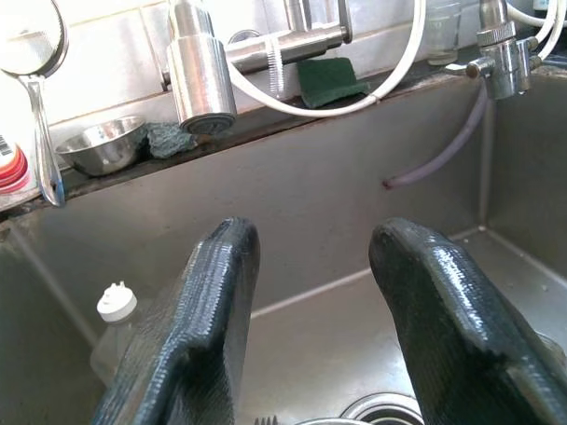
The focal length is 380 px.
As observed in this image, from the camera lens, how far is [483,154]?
1.424ft

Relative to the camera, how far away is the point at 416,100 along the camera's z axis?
383 millimetres

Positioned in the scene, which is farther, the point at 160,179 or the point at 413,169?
the point at 413,169

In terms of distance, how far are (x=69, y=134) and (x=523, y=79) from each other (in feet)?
1.327

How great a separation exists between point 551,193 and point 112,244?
44.6 centimetres

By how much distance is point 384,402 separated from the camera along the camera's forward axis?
341mm

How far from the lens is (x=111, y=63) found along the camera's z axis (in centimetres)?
35.9

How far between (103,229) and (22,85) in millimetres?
144

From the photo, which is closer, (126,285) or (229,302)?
(229,302)

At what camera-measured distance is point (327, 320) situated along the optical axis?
431mm

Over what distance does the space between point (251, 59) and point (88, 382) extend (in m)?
0.355

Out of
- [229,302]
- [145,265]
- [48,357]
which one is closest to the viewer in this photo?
[229,302]

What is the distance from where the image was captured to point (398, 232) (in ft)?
0.271

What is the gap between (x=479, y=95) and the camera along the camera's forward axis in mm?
396

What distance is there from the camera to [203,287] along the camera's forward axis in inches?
2.53

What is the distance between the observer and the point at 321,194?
40.4 cm

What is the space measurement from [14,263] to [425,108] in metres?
0.421

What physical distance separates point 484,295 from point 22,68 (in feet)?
1.304

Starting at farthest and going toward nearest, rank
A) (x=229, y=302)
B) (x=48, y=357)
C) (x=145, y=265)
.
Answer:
(x=145, y=265) → (x=48, y=357) → (x=229, y=302)

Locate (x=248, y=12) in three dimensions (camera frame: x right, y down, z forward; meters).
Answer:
(-0.034, -0.197, 0.359)

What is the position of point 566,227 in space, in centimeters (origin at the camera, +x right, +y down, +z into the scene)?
(28.8, 1.6, 36.8)

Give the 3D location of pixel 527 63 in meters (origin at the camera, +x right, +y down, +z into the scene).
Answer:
(0.181, -0.110, 0.267)

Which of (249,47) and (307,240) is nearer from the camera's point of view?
(249,47)
